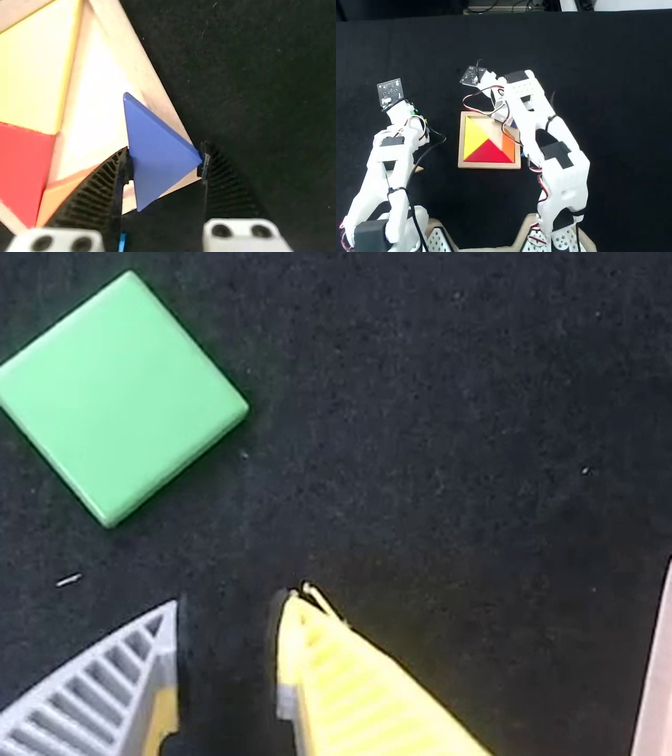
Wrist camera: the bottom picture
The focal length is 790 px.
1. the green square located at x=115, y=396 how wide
0.034 meters.
